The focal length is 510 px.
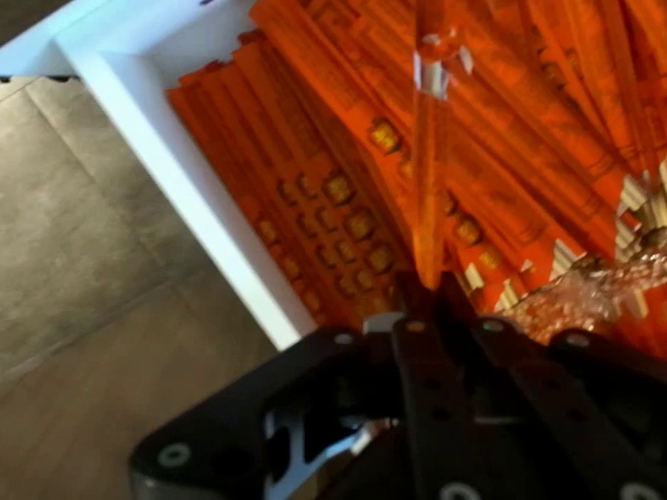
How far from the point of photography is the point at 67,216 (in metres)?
1.041

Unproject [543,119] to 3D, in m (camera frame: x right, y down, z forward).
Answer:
(0.121, -0.076, 0.295)

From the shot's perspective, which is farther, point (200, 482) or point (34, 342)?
point (34, 342)

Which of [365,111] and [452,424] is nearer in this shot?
[452,424]

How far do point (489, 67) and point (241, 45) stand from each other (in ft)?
0.458

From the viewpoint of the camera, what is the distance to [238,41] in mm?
291

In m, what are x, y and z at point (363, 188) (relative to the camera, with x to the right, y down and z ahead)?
(0.019, -0.038, 0.314)

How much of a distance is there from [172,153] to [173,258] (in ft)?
2.954

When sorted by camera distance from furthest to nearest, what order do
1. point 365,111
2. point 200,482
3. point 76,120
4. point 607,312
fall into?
point 76,120 → point 607,312 → point 365,111 → point 200,482

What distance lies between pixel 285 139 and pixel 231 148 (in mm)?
32

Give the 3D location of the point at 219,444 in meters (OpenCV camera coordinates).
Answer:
(-0.019, 0.033, 0.086)

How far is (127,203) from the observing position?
41.01 inches

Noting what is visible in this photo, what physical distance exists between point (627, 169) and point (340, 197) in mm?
177

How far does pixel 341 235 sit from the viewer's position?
0.325 metres

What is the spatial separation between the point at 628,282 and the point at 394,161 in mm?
180

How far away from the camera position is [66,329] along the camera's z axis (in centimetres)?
113.4

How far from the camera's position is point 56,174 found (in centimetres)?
101.0

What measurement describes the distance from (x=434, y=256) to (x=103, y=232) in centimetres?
103.4

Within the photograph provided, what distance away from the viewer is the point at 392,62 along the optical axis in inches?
11.01

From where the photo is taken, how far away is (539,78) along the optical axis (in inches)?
11.39

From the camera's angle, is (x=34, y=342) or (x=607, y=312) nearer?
(x=607, y=312)

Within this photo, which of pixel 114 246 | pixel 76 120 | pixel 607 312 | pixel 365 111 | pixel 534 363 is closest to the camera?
pixel 534 363

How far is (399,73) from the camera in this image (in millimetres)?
281
